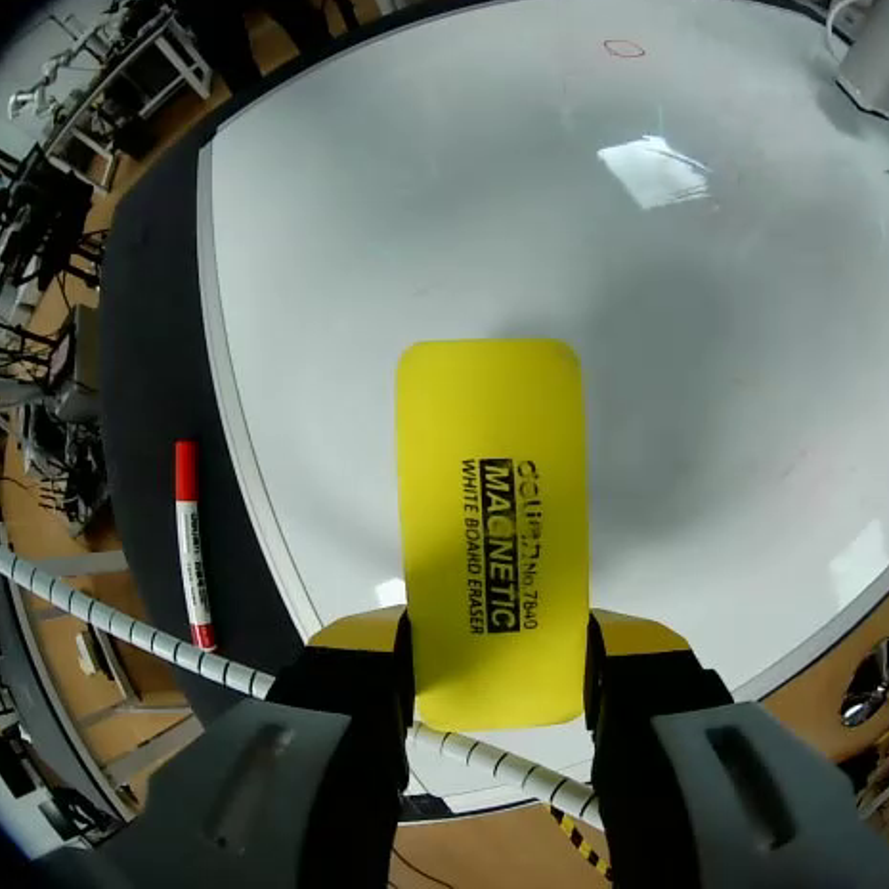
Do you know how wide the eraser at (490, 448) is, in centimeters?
Something like 4.4 cm.

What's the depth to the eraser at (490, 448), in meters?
I'd say 0.094 m.

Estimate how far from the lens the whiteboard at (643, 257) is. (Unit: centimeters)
18.1 cm, roughly.

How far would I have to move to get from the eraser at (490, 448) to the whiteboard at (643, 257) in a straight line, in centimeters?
14.9 cm or so.

